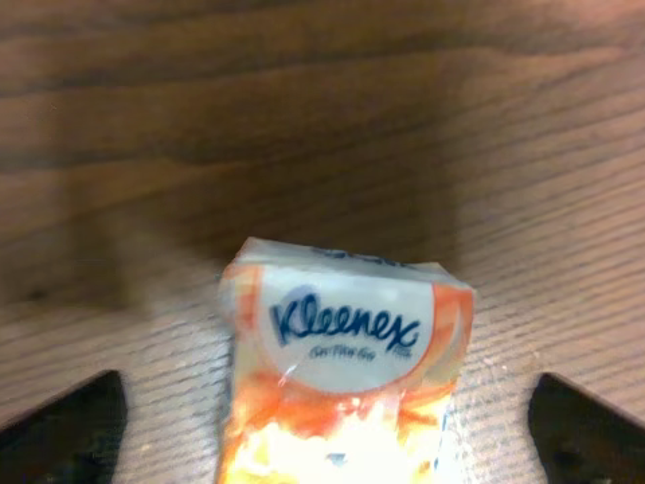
Tell me how far into the scene the surface at (x=327, y=45) sits, measured from the camera. Measure in m. Roughly is fine. Return JSON. Answer: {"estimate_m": 0.10}
the surface at (x=81, y=188) vs the surface at (x=292, y=313), which is further away
Return JSON. Answer: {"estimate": "surface at (x=81, y=188)"}
What distance separates the surface at (x=0, y=321) from the camera (m)? Roughly is fine. Return JSON. Answer: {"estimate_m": 0.11}
i need the depth for the surface at (x=70, y=131)
Measure in m. Roughly is fine. Return JSON. Answer: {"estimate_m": 0.10}
Can you tell how far the surface at (x=108, y=135) is from the camera (m)? Roughly is fine. Return JSON. Answer: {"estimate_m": 0.10}
Estimate depth: the surface at (x=203, y=366). Measure in m. Roughly is fine. Return JSON. Answer: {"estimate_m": 0.12}
